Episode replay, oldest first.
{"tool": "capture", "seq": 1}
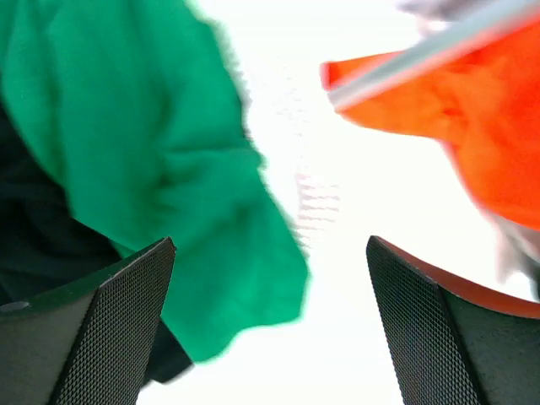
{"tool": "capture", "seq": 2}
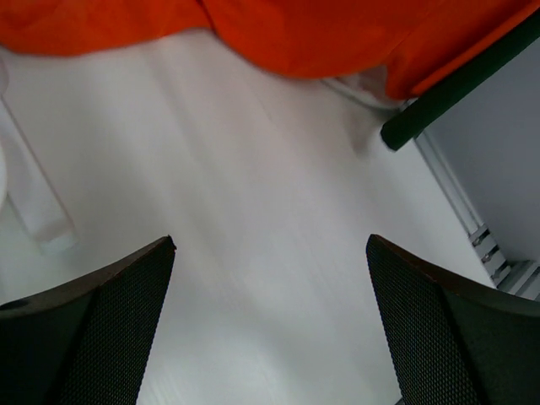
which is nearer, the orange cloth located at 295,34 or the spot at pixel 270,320 spot at pixel 270,320
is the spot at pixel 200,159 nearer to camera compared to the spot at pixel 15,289 No.
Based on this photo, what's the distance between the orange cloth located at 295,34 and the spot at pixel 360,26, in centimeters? 8.3
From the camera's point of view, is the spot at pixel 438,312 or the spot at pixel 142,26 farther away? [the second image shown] spot at pixel 142,26
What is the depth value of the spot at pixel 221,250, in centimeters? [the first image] 24.4
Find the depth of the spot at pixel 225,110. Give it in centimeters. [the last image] 39.5
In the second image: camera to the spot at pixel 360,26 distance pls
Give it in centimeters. 37.8
